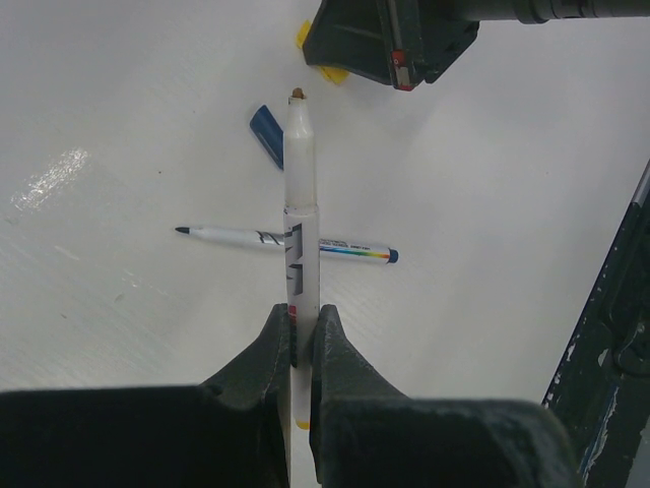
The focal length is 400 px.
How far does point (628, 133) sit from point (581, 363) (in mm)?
240

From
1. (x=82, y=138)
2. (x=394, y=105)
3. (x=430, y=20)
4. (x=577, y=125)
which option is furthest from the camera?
(x=577, y=125)

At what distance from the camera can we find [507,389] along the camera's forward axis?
29.4 centimetres

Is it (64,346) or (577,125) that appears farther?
(577,125)

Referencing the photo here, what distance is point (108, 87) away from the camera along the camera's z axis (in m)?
0.200

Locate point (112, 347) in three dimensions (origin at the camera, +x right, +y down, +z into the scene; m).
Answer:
(-0.106, 0.048, 0.190)

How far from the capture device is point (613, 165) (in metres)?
0.379

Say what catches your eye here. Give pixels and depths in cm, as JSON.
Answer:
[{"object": "dark rail", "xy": [609, 336], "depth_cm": 34.5}, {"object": "yellow cap", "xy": [330, 73], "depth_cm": 25.3}, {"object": "silvery-white pen", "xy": [301, 193], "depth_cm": 10.2}, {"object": "blue cap", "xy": [267, 132], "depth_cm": 22.6}]

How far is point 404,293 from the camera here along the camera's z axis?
264 mm

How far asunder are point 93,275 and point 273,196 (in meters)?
0.101

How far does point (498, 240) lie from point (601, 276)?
13.0 centimetres

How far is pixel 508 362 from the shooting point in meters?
0.297

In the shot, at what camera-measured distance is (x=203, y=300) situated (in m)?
0.210

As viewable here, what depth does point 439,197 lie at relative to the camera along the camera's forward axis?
0.284 metres

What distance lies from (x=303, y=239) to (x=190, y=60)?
6.56 inches

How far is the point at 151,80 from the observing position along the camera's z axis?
0.209 meters

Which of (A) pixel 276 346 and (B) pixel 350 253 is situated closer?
(A) pixel 276 346

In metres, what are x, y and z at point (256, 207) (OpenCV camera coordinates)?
(-0.042, -0.023, 0.227)
